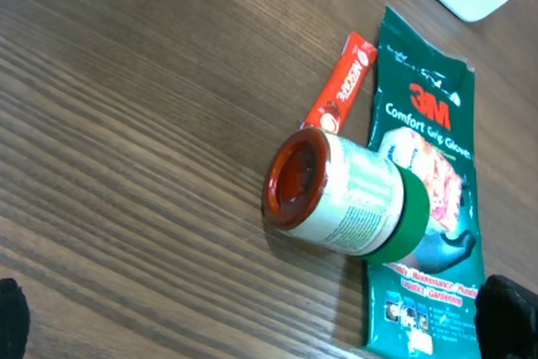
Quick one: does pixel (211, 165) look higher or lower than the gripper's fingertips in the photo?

higher

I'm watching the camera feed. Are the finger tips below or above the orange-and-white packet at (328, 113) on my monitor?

below

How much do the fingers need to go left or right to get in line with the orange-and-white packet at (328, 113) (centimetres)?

5.5 right

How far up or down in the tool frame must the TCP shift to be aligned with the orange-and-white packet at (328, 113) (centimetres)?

4.8 down

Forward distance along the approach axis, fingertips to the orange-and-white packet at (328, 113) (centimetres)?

23.2

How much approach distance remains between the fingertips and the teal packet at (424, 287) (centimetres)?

17.2

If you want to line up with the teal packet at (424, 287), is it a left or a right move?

right

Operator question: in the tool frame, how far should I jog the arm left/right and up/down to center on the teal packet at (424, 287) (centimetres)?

12.5 right / 16.1 down

